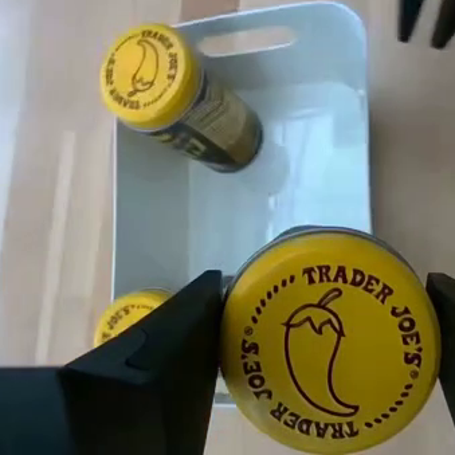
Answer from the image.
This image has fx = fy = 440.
To avoid crossing, the arm entering from the image's left edge should take which object, the yellow-lidded jar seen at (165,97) or the yellow lid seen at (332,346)?
The yellow-lidded jar.

Someone behind the camera is looking at the yellow-lidded jar. Which way should they turn their head to see the yellow lid, left or right?
Right.

Suppose the image is mirrored top-to-bottom; is the yellow-lidded jar then positioned higher in it than the yellow lid?
No.

Would it be a mistake to say the yellow-lidded jar is farther from the camera than the yellow lid?
No.

To crop the yellow lid out of the photo while keeping the yellow-lidded jar, which edge should you trim from: top or bottom?
Bottom.

